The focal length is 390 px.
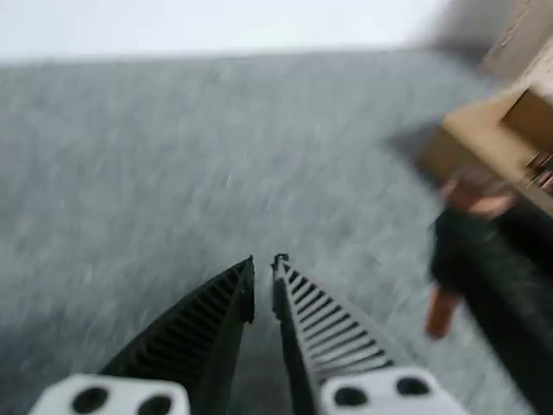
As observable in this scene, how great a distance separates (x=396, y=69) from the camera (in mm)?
467

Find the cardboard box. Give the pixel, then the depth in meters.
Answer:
[470, 143], 0.309 meters

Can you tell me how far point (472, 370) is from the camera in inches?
9.63

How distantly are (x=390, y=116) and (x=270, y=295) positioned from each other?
0.809 feet

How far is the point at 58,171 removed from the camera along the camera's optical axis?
289 millimetres

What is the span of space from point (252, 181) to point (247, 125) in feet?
0.225

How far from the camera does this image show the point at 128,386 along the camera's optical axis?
69mm

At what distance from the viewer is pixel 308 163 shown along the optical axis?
13.36 inches

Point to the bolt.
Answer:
(441,312)

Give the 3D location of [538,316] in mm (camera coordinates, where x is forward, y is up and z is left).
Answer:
(95, -26, -64)

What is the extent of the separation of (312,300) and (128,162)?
25.0cm

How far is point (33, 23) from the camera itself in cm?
33.3

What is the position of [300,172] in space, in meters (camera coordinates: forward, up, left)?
(0.331, 0.030, -0.020)

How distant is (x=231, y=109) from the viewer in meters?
0.368

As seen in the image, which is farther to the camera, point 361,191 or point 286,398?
point 361,191

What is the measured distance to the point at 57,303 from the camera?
22.9 cm

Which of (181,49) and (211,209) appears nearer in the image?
(211,209)

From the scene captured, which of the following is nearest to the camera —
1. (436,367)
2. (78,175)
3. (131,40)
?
(436,367)

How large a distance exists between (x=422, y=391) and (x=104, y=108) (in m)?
0.344
